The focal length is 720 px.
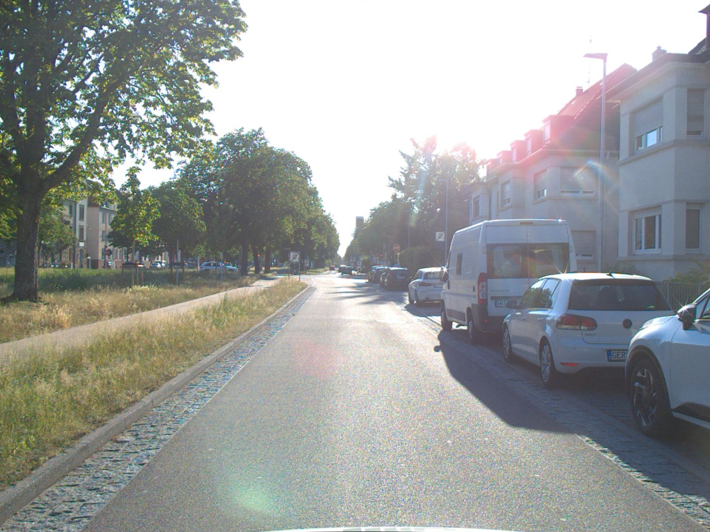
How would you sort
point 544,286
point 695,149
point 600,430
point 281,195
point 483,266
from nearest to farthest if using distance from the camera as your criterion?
point 600,430, point 544,286, point 483,266, point 695,149, point 281,195

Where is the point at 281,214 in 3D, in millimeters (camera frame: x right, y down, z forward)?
(-5908, -3964, 57681)

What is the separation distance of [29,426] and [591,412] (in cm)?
550

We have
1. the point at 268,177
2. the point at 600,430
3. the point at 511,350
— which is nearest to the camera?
the point at 600,430

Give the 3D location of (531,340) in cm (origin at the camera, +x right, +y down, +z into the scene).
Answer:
(259, 104, 1047)

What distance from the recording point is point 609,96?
2406cm

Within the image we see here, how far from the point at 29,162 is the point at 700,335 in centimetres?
1631

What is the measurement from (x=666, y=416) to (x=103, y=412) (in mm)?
5202

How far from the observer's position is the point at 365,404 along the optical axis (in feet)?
25.1

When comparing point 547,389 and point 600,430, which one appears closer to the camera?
point 600,430

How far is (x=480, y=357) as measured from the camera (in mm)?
12337

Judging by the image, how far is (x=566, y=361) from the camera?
9023 millimetres

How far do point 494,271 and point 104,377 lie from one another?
8280mm

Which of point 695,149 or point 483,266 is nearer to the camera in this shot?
point 483,266

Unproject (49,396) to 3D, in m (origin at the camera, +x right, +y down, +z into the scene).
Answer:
(-2.81, 1.14, 6.63)

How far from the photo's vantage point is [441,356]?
39.9 feet

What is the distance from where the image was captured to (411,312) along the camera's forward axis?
24816mm

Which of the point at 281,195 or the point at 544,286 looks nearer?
the point at 544,286

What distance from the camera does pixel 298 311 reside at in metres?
24.3

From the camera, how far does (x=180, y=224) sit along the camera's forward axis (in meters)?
36.3

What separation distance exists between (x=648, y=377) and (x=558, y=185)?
98.8ft

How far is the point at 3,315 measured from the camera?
1419 cm

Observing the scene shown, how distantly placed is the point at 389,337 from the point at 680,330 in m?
9.24
